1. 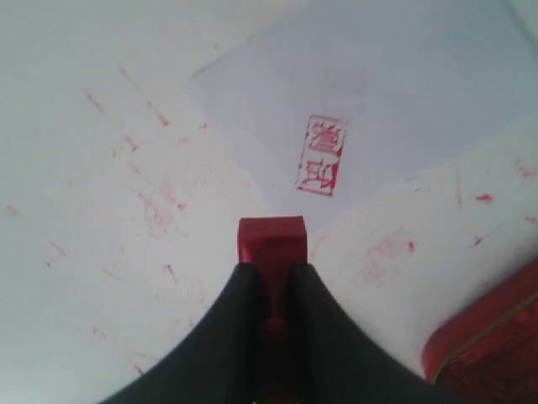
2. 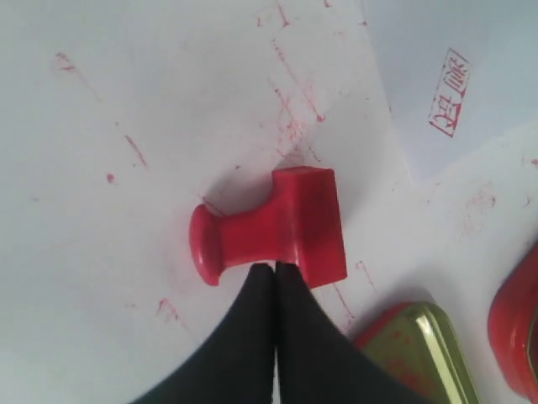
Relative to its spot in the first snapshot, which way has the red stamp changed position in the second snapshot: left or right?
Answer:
Right.
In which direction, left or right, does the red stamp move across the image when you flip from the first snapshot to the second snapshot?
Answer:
Right.
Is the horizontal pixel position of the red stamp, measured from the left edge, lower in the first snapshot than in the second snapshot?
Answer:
Yes.
